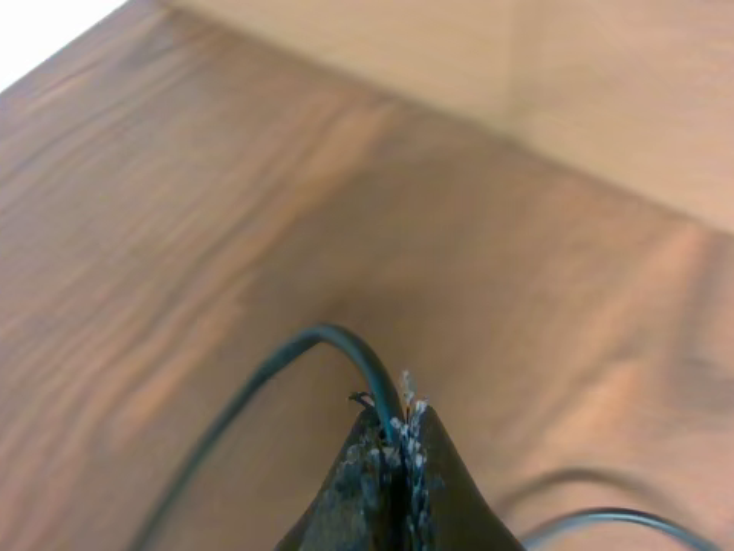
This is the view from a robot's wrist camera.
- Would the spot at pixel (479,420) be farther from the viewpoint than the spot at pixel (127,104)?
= Nope.
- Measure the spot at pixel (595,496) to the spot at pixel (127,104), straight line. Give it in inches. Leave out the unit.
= 16.2
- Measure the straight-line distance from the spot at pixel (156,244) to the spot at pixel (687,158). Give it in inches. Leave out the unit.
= 11.9
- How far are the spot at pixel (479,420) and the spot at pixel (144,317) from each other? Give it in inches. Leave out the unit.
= 7.7
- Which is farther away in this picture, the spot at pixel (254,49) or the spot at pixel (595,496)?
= spot at pixel (254,49)
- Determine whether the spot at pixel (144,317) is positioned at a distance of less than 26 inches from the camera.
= Yep.
